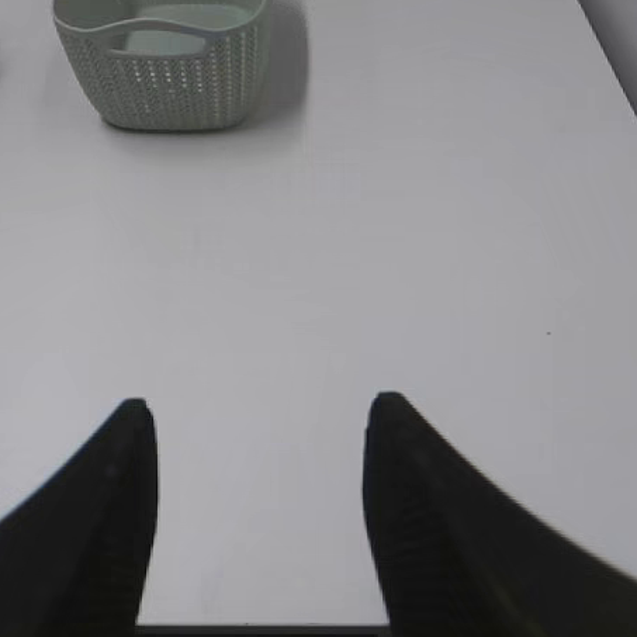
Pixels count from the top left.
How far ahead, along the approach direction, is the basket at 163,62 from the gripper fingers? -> 38.5 centimetres
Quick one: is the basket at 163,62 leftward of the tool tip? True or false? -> true
